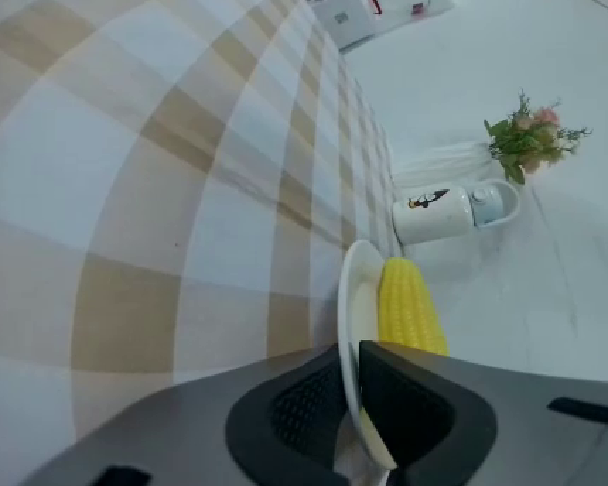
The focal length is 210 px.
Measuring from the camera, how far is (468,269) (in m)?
0.359

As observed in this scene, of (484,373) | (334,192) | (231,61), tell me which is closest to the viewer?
(484,373)

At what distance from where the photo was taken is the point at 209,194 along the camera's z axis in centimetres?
8.5

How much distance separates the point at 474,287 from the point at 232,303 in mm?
457

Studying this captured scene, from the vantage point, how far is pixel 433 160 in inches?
14.12

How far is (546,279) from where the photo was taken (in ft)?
0.812

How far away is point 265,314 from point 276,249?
3.3 centimetres

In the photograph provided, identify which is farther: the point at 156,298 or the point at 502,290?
the point at 502,290

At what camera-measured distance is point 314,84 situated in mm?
190

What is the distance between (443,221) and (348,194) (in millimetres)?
195

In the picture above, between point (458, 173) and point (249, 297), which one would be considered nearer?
point (249, 297)

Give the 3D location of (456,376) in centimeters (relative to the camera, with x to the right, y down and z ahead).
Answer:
(5.3, 5.0, 5.8)

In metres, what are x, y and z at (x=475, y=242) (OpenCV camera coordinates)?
(0.362, -0.001, 0.362)

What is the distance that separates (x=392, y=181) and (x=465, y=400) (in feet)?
1.416

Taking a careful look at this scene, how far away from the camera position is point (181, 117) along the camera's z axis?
7.7 centimetres

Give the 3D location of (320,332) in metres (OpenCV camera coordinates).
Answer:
(0.008, 0.054, 0.123)

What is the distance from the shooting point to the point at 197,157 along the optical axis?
0.082 m

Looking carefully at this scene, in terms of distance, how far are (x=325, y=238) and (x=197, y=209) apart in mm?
91

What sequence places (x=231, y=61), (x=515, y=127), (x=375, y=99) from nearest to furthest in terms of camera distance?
1. (x=231, y=61)
2. (x=515, y=127)
3. (x=375, y=99)

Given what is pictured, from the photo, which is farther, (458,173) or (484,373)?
(458,173)

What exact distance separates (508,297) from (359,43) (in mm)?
1370

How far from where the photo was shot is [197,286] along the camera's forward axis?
0.074 m

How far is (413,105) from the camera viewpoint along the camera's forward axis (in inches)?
22.08
